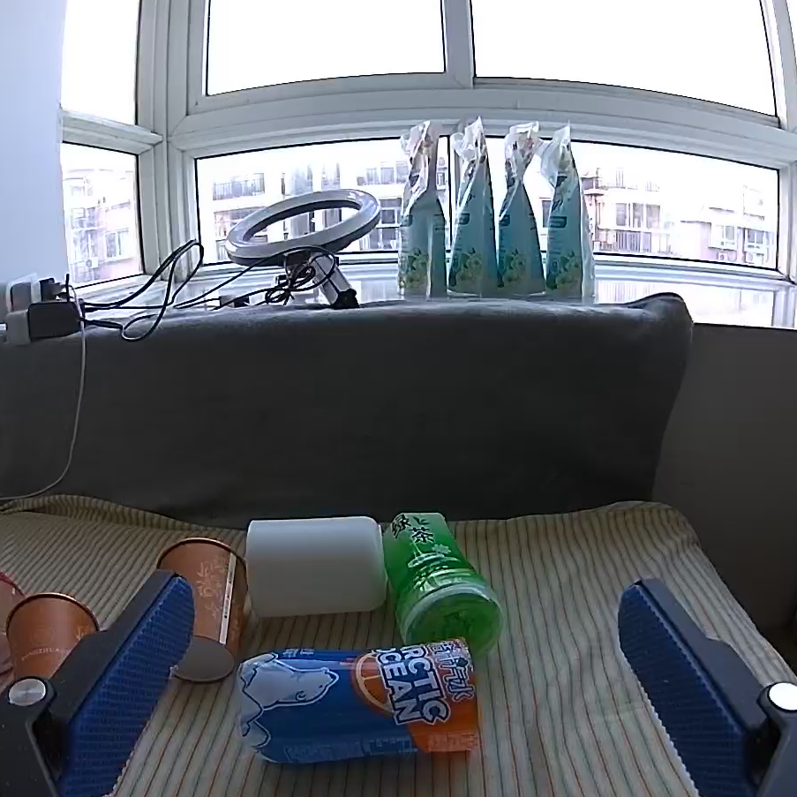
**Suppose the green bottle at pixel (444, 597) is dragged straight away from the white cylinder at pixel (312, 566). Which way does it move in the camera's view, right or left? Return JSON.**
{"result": "right"}

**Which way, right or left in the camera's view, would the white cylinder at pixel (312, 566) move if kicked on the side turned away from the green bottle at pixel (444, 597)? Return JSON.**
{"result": "right"}

